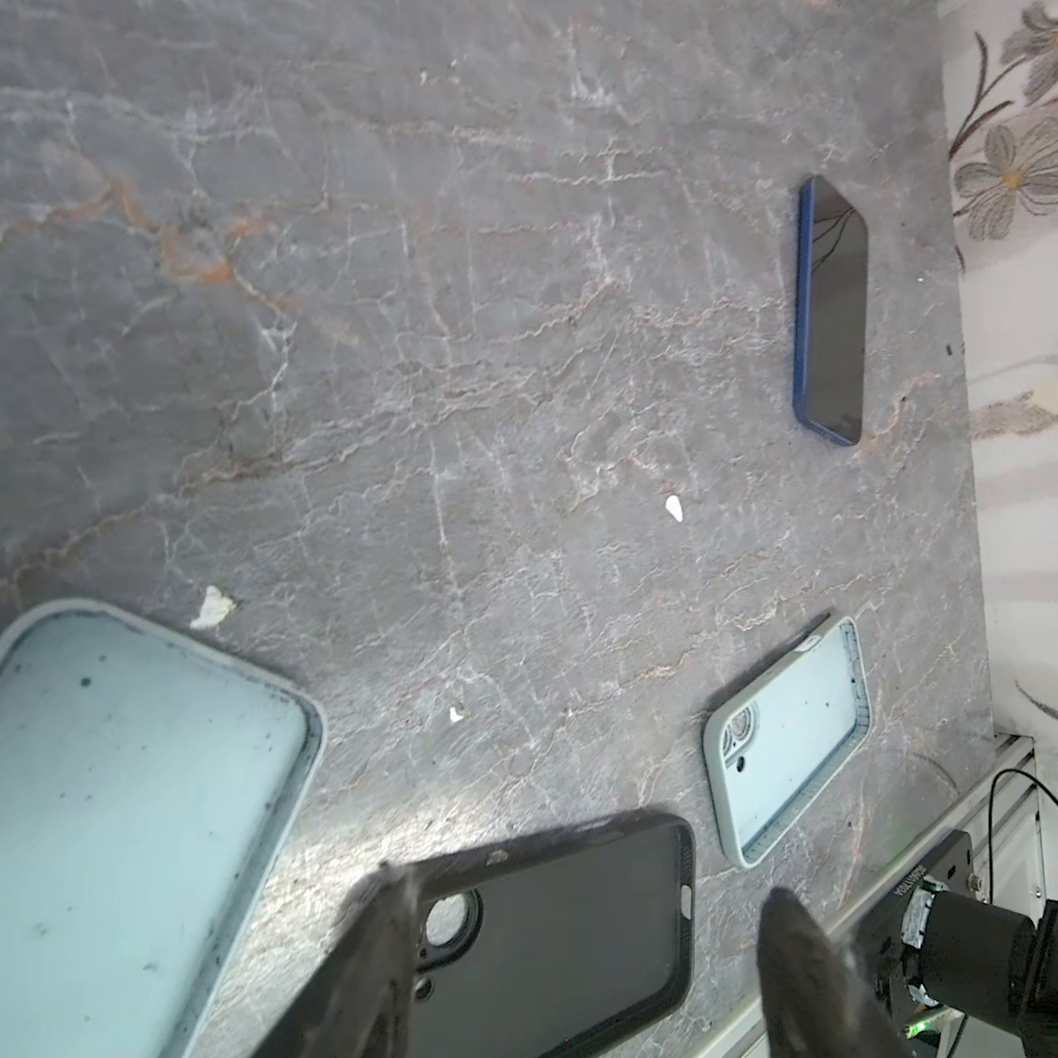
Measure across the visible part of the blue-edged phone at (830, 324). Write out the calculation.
Physical size ≈ 14.9 cm
Opposite edges: (827, 438), (834, 189)
Size in the image = √((834 - 827)² + (438 - 189)²) = 249 px
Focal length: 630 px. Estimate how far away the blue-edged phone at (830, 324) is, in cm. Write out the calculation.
Distance from the camera = focal length × physical size / size in the image = 630 × 14.9 / 249 = 37.7 cm
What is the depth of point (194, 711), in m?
0.161
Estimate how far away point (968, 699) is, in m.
0.532
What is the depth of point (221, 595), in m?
0.167
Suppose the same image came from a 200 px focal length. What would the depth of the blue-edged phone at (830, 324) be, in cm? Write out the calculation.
Distance from the camera = focal length × physical size / size in the image = 200 × 14.9 / 249 = 12.0 cm
